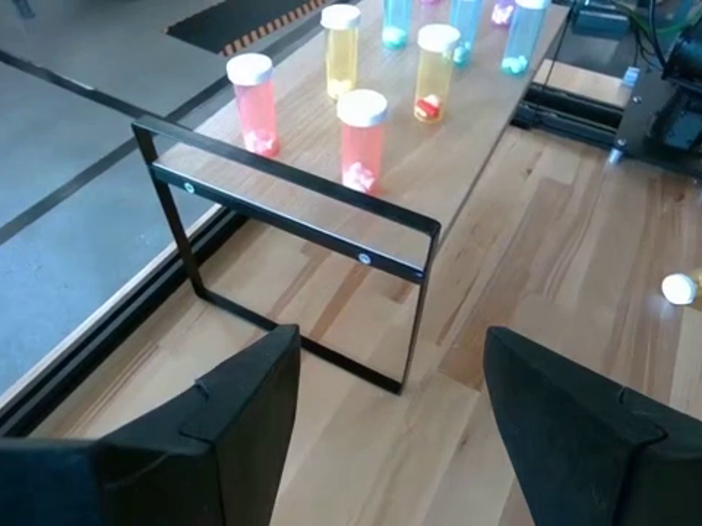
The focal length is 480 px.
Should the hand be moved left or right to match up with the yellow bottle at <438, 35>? Right.
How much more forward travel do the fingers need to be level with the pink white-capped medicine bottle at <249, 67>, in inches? About 8.0 inches.
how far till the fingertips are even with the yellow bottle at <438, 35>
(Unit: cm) About 24.5 centimetres.
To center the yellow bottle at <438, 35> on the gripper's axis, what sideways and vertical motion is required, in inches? 1.6 inches to the right, 3.6 inches up.
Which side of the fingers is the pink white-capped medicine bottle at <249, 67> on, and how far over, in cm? 7.5 centimetres to the left.
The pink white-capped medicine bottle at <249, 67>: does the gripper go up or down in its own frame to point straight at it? Up.
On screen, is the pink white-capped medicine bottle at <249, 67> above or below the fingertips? Above.
